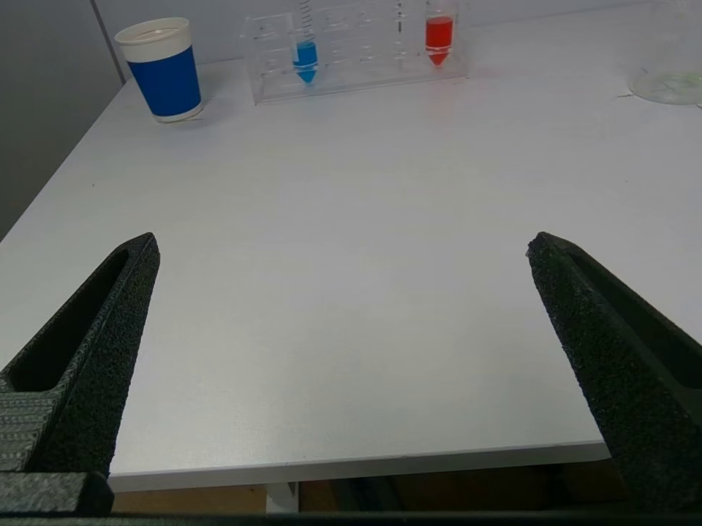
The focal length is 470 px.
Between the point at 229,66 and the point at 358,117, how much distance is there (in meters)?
0.260

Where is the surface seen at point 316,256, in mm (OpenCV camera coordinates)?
(-23, -4, 318)

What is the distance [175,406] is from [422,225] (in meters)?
0.197

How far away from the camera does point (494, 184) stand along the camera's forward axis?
36.2 centimetres

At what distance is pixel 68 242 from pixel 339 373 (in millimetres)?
256

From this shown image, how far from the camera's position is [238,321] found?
281 millimetres

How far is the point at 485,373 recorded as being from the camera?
0.795ft

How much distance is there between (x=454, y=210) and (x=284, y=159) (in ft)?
0.533

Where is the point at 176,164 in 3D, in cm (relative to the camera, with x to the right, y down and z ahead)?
(-16.6, -9.4, 43.5)

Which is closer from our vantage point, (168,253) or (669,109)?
(168,253)

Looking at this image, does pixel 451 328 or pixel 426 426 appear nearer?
pixel 426 426

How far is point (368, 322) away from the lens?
272 mm

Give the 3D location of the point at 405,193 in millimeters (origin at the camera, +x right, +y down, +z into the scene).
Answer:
(40, -53, 363)

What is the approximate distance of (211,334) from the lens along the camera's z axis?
0.905ft

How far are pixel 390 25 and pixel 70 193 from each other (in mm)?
420

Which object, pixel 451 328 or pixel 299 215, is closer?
pixel 451 328

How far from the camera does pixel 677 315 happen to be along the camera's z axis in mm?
261

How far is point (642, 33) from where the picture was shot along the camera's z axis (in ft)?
1.822

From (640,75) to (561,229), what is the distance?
0.750 feet

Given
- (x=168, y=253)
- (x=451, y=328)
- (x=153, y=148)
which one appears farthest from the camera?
(x=153, y=148)

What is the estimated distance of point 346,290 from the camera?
0.961 feet

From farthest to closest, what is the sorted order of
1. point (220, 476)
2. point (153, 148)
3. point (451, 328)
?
point (153, 148) > point (451, 328) > point (220, 476)

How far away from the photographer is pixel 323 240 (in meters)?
0.331
